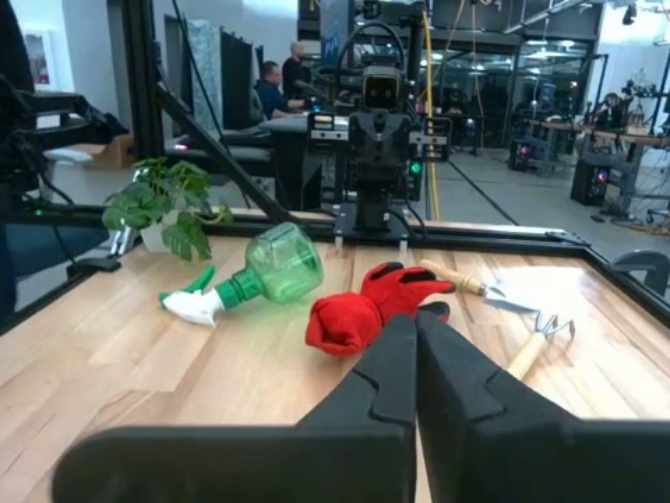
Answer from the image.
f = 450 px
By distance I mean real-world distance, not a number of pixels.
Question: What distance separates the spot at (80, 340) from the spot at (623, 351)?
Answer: It's about 0.559 m.

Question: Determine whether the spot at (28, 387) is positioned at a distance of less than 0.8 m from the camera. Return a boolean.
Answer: true

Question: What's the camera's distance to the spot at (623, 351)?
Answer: Approximately 0.460 m.

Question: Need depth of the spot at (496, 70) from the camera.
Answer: 5.718 m from the camera.

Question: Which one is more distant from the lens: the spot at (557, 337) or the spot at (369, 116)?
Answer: That would be the spot at (369, 116).

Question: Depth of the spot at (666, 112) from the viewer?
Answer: About 4.076 m.

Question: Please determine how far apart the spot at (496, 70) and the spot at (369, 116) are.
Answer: They're about 5.969 m apart.

